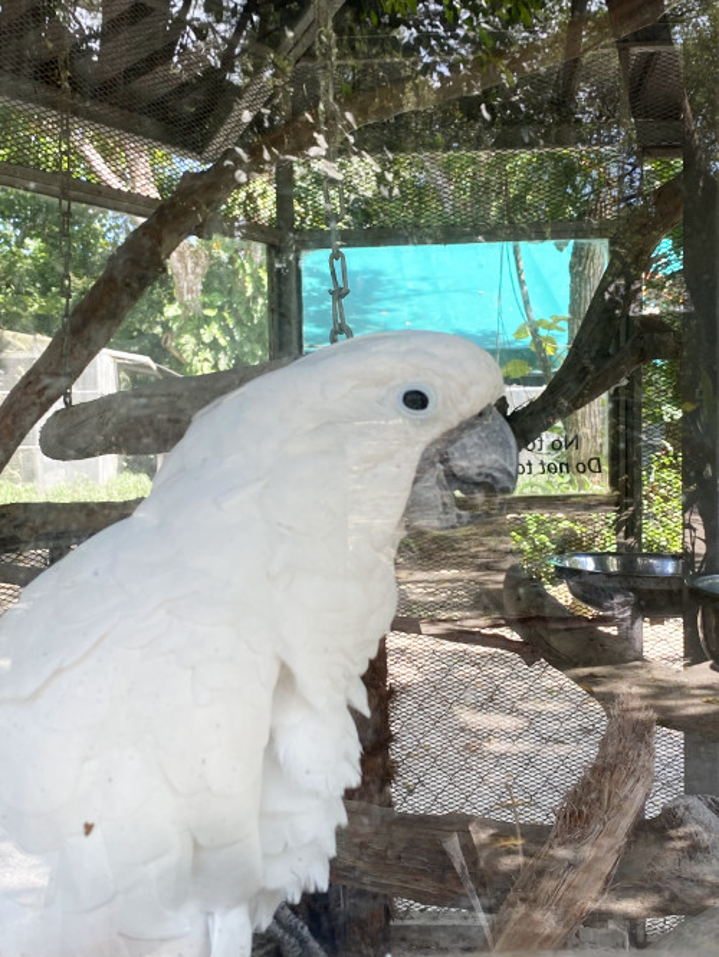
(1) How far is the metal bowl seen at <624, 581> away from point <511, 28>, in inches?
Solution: 41.3 inches.
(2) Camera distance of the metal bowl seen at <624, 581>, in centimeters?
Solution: 215.4 centimeters.
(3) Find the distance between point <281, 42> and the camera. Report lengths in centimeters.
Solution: 208.4 centimeters.
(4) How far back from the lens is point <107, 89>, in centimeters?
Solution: 205.6 centimeters.
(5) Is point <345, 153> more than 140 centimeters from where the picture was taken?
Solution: Yes.
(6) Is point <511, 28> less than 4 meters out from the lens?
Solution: Yes.
